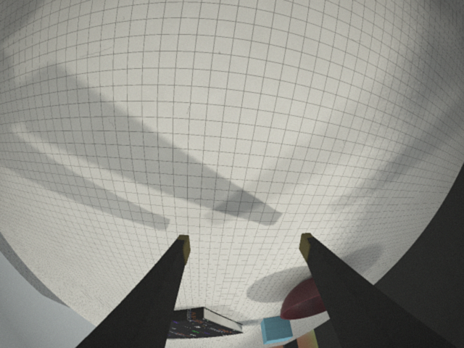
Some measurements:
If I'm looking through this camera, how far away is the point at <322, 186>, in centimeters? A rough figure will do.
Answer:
12 centimeters.
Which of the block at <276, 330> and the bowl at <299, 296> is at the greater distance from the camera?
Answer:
The block.
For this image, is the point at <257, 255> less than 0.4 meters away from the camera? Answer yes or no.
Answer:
Yes.
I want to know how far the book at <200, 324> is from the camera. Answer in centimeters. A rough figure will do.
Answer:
22 centimeters.
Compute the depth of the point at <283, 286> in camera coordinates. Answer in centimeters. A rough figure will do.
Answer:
20 centimeters.
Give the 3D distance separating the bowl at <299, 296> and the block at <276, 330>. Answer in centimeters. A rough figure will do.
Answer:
16 centimeters.
